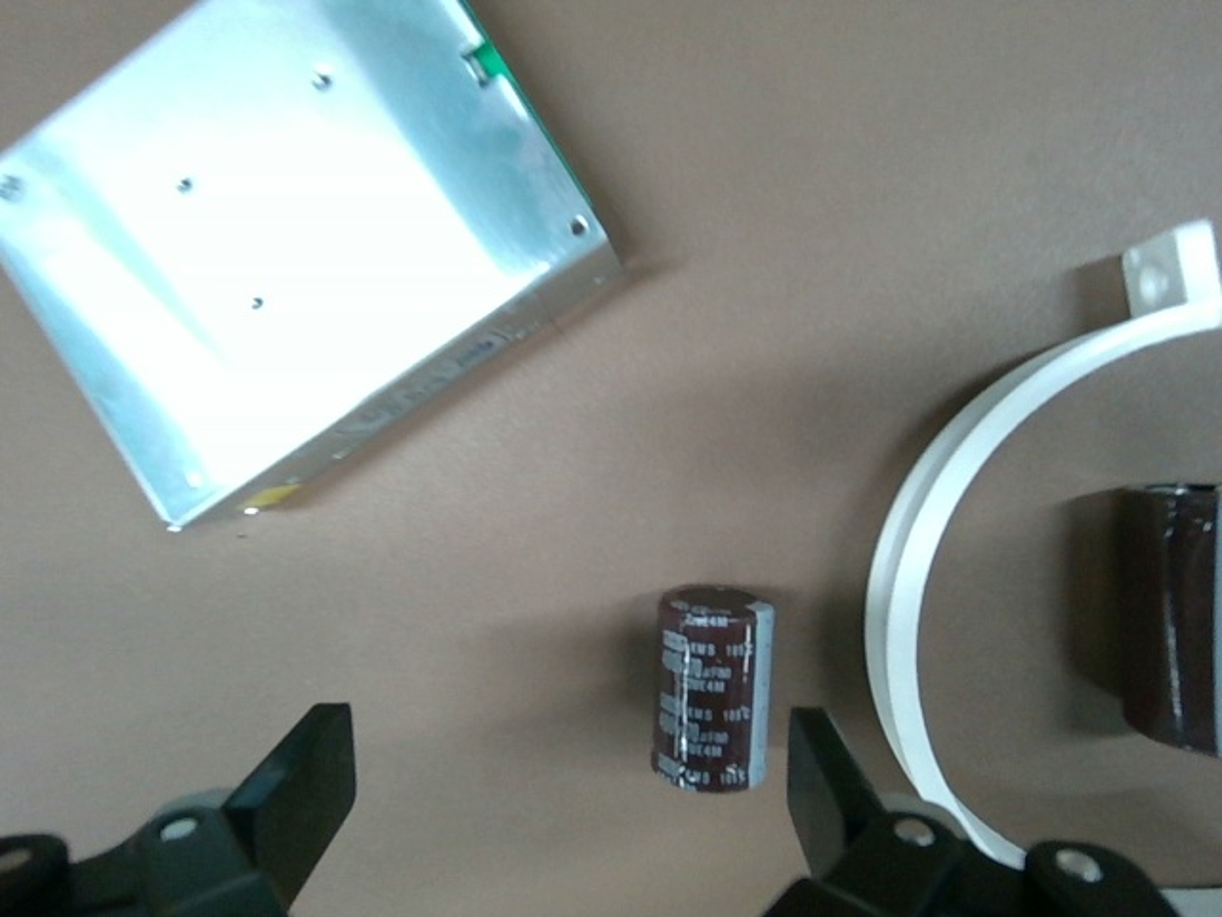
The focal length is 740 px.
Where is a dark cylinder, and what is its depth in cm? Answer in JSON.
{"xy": [1165, 520], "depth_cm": 17.5}
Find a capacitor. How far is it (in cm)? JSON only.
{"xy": [715, 629], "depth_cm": 18.1}
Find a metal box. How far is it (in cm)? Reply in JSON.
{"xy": [312, 205], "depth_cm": 17.2}
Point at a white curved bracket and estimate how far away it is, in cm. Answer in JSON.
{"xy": [1173, 285], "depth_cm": 17.1}
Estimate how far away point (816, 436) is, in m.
0.202
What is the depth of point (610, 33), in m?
0.201
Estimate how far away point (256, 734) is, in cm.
22.6
